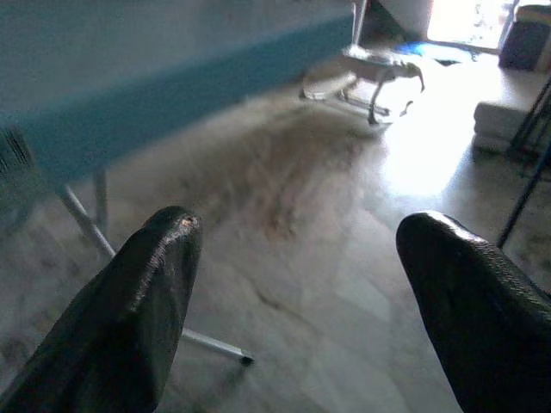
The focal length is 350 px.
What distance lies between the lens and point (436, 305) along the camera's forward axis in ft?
0.267

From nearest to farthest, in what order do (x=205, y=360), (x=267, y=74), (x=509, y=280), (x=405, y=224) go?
(x=509, y=280) → (x=405, y=224) → (x=267, y=74) → (x=205, y=360)

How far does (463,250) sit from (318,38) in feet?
1.023

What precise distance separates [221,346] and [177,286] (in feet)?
2.540

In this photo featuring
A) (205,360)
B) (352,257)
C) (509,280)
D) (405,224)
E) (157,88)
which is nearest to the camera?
(509,280)

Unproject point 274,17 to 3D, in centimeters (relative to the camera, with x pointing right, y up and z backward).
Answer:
(-0.4, 16.3, -29.9)

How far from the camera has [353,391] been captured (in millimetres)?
768

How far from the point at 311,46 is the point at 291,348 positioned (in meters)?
0.699

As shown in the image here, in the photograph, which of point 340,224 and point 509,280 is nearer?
point 509,280

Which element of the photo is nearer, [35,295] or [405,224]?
[405,224]

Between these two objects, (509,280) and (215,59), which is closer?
(509,280)

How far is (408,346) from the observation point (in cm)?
83.6

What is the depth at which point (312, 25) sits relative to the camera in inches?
12.84

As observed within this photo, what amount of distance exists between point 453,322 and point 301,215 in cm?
111.0

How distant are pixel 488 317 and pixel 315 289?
2.988 feet

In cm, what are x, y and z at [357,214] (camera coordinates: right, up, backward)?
(26.9, -2.8, -119.3)

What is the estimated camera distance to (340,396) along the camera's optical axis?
0.761 m

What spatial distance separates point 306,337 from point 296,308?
0.082m

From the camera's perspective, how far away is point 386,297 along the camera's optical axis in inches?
36.75

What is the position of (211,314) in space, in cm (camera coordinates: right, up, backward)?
(-17.1, -27.5, -88.9)

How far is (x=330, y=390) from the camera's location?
0.769 metres

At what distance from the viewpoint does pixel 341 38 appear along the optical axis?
1.212ft

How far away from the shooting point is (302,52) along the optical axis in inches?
12.57
